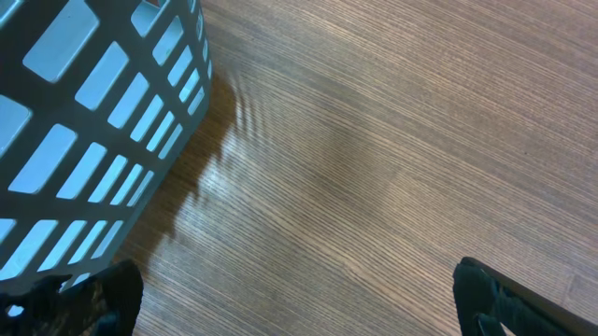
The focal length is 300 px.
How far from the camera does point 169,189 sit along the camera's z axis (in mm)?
251

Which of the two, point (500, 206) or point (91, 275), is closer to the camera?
point (91, 275)

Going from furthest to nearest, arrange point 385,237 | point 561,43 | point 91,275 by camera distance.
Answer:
point 561,43 → point 385,237 → point 91,275

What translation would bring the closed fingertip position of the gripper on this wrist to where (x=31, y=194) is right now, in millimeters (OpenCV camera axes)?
(-97, -24, 14)

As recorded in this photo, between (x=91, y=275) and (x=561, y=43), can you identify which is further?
(x=561, y=43)

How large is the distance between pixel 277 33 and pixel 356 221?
0.19 m

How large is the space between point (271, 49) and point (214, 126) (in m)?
0.09

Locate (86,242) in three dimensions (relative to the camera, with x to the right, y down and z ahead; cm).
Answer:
(-11.6, 4.0, 16.3)

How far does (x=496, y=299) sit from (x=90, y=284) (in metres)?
0.10

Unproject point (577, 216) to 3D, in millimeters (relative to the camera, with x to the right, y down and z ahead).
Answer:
(238, 40, 257)

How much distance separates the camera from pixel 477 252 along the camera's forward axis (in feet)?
0.81

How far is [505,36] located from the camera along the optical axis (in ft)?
0.98

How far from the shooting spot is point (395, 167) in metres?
0.26

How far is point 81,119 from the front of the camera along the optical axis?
0.12 m

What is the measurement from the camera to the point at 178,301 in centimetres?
23.0

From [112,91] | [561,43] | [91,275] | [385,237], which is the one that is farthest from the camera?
[561,43]

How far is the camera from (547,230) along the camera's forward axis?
0.25 meters

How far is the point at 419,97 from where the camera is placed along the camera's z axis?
280 mm

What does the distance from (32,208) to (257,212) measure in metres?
0.15

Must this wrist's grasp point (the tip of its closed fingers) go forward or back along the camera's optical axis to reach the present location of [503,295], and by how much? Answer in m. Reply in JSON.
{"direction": "back", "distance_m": 0.023}

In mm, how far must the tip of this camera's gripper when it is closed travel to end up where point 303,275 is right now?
151

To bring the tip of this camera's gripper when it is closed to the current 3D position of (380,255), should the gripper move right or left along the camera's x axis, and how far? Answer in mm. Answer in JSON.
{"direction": "right", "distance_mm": 66}

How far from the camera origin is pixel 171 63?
16.1 cm

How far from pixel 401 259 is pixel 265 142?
0.486 ft

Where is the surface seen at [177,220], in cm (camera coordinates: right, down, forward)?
(-9.9, 4.2, 24.5)

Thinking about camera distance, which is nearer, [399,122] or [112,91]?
[112,91]

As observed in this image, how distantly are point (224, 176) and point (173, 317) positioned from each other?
0.11 metres
